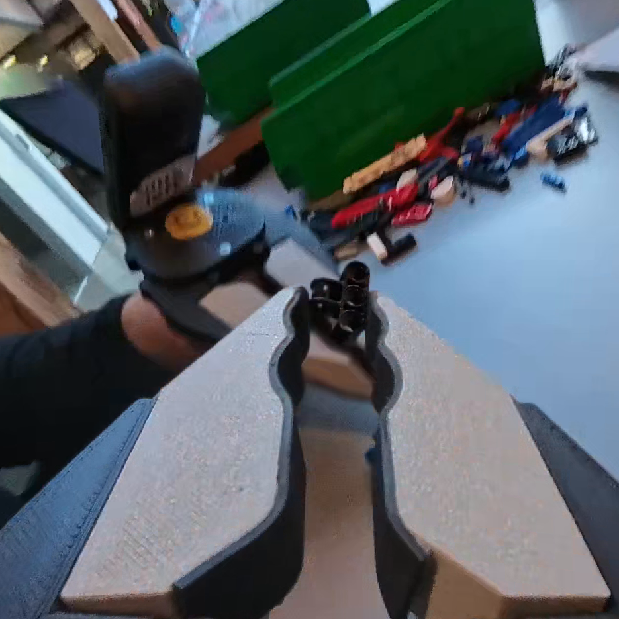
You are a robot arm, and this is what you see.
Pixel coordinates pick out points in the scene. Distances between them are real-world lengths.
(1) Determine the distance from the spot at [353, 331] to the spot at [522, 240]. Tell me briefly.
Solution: roughly 229 millimetres
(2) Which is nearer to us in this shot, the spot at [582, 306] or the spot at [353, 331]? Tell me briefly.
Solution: The spot at [353, 331] is closer.
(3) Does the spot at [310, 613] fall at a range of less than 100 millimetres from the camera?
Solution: no
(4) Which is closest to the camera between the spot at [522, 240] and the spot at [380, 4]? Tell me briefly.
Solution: It's the spot at [522, 240].
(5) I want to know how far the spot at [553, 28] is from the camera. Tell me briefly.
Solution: Somewhere near 611 millimetres.
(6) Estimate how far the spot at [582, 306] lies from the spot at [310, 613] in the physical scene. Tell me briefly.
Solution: The distance is about 195 millimetres.
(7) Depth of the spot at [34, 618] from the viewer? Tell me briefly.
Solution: 61 millimetres or so.
